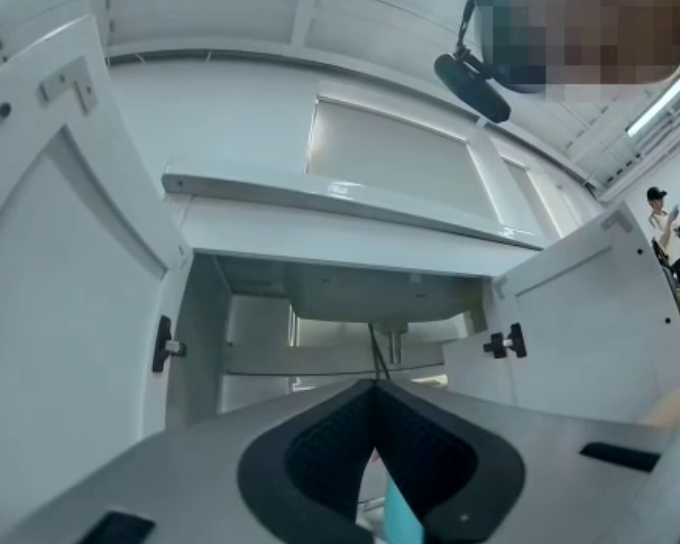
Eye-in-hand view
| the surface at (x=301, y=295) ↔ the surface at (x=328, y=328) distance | 42.7 cm. |
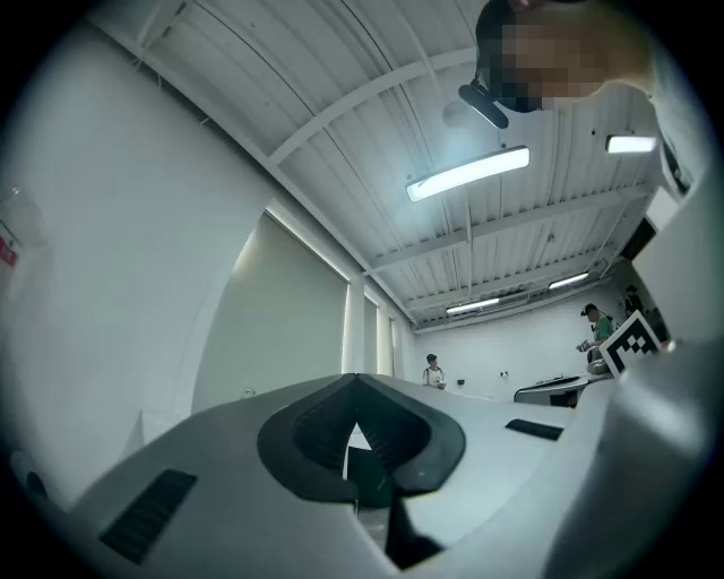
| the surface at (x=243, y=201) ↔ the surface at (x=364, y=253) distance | 178.0 cm. |
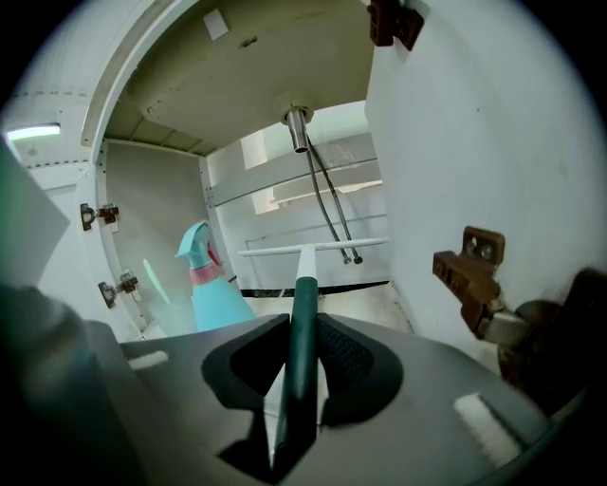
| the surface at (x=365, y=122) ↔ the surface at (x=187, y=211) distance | 74.4 cm. |
